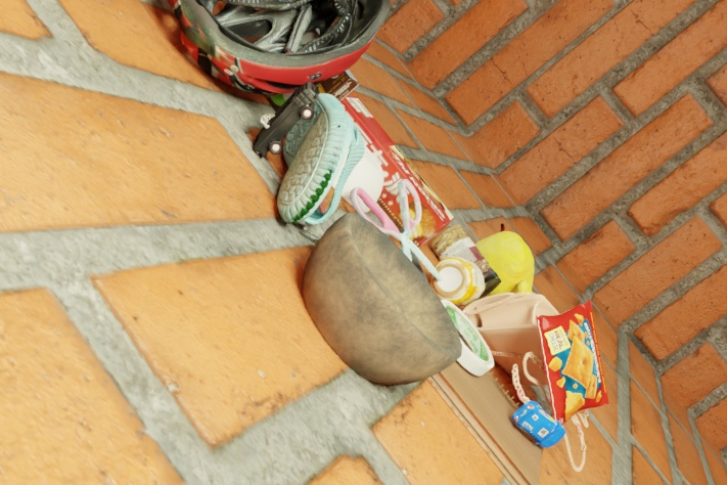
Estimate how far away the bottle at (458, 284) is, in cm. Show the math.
Edges: (433, 283), (484, 283)
Real size ~ 6.9 cm
Size in the image = 484 - 433 = 51 px
Focal length ~ 940 px
Depth = focal length * real size / size in the image = 940 * 6.9 / 51 = 127.2 cm
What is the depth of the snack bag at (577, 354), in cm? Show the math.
Edges: (563, 312), (581, 410)
Real size ~ 11.7 cm
Size in the image = sqrt((581 - 563)**2 + (410 - 312)**2) = 100 px
Depth = focal length * real size / size in the image = 940 * 11.7 / 100 = 110.0 cm
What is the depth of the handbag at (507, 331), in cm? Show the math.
Edges: (475, 301), (584, 468)
Real size ~ 24.5 cm
Size in the image = sqrt((584 - 475)**2 + (468 - 301)**2) = 199 px
Depth = focal length * real size / size in the image = 940 * 24.5 / 199 = 115.7 cm
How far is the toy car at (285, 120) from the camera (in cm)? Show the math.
Edges: (317, 87), (257, 155)
Real size ~ 9.4 cm
Size in the image = sqrt((317 - 257)**2 + (155 - 87)**2) = 91 px
Depth = focal length * real size / size in the image = 940 * 9.4 / 91 = 97.1 cm
